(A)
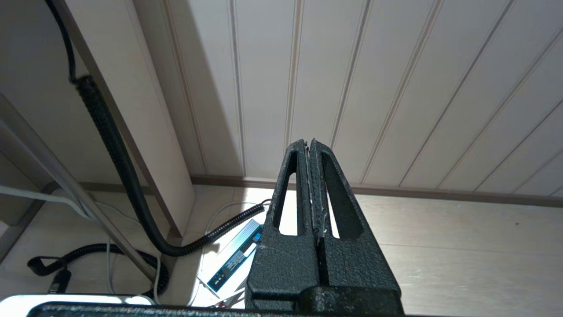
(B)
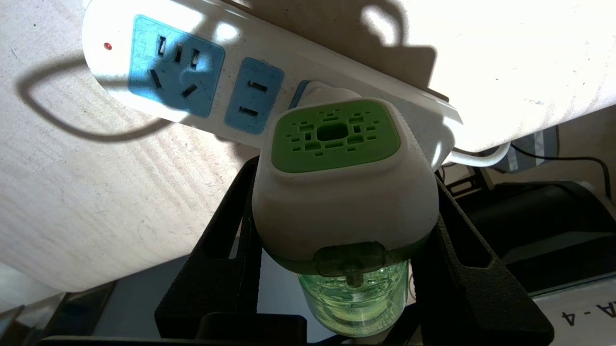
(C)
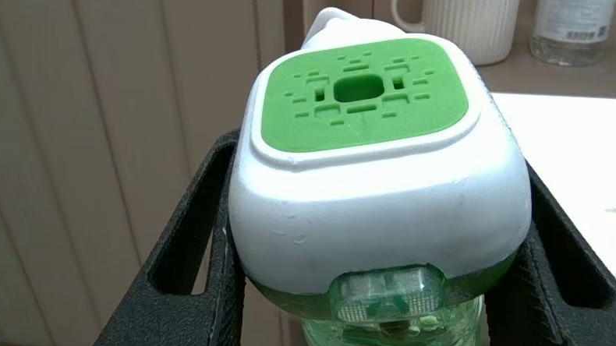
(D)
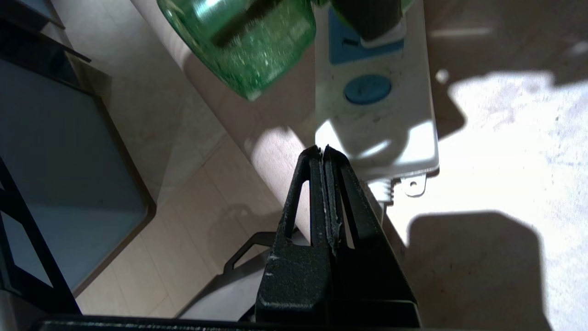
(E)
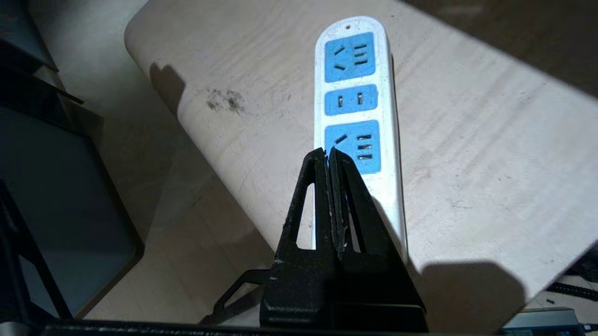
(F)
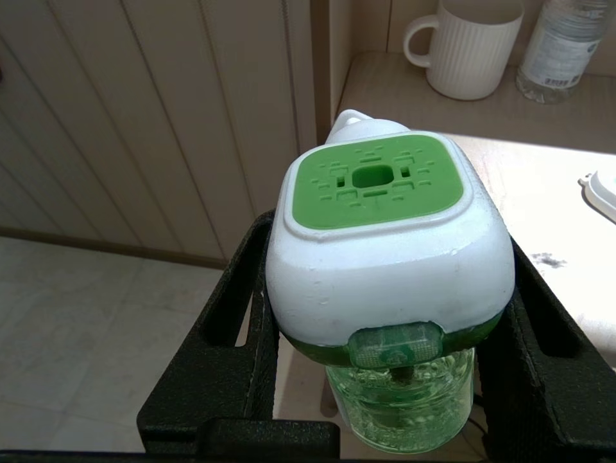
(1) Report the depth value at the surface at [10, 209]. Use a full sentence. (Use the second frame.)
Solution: The surface at [10, 209] is at a depth of 20.5 cm.
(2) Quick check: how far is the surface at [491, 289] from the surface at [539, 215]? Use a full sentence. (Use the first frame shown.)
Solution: The straight-line distance between the surface at [491, 289] and the surface at [539, 215] is 31.9 cm.
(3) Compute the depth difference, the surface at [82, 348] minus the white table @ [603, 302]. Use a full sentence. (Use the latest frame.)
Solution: The depth of the surface at [82, 348] exceeds that of the white table @ [603, 302] by 84.0 cm.
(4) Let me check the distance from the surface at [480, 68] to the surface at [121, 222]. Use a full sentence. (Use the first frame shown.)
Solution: The surface at [480, 68] and the surface at [121, 222] sit about 99.5 cm from each other.
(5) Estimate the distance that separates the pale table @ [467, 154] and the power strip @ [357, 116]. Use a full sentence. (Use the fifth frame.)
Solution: The pale table @ [467, 154] and the power strip @ [357, 116] are 7.2 cm apart.
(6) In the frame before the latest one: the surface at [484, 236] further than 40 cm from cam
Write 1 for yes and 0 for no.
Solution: 0
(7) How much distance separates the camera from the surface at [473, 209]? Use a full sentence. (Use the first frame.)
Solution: The z-distance from the camera to the surface at [473, 209] is 87.6 cm.
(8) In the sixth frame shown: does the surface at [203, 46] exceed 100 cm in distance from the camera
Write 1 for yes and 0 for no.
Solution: 0
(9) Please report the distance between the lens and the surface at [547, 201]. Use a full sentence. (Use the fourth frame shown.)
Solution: Measured from the camera, the surface at [547, 201] is 11.9 cm away.
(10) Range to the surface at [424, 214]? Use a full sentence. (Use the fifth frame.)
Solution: The distance from the camera to the surface at [424, 214] is 18.1 cm.
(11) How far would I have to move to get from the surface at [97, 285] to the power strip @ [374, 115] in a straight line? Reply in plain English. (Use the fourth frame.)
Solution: Straight-line distance, the surface at [97, 285] to the power strip @ [374, 115]: 159.3 cm.
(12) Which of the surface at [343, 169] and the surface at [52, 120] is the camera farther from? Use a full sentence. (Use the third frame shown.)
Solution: Given the surface at [343, 169] and the surface at [52, 120], the farther one from the lens is the surface at [52, 120].
